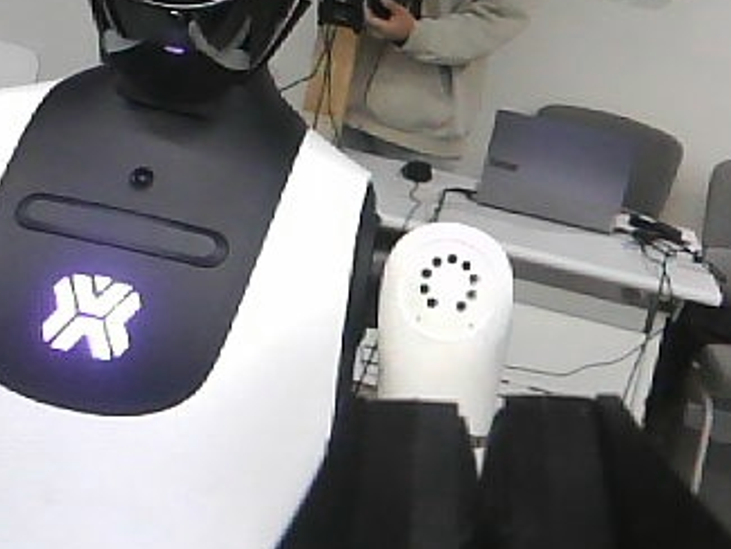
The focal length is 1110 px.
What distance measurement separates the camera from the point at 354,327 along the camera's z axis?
763 millimetres

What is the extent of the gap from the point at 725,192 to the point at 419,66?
978mm

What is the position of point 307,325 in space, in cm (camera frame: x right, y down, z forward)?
(-3.7, 3.2, 72.8)

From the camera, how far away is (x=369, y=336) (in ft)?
2.75

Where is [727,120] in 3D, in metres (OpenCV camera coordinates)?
(1.126, -0.478, 3.358)

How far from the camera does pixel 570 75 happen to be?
337.1cm

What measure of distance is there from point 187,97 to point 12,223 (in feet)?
0.45

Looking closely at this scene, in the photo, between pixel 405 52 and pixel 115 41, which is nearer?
pixel 115 41

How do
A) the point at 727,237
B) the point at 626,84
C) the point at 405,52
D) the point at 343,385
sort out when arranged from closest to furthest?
the point at 343,385 → the point at 405,52 → the point at 727,237 → the point at 626,84

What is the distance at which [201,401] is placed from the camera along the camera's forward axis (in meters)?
0.71

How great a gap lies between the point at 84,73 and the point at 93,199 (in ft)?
0.35

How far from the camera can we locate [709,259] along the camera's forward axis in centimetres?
298.4

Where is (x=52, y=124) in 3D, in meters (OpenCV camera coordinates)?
(-0.205, -0.100, 0.753)

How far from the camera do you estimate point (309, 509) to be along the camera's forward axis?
0.10 metres

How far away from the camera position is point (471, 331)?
757 millimetres

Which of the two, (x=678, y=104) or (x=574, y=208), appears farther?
(x=678, y=104)

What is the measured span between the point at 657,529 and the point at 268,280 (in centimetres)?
63.5

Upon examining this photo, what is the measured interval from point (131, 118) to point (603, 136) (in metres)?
1.75

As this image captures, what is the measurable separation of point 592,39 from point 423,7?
93.0cm

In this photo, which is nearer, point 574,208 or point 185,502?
point 185,502

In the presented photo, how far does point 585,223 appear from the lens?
2405 millimetres

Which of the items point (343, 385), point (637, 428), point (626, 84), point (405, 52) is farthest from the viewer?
point (626, 84)

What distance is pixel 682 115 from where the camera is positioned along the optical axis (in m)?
3.37
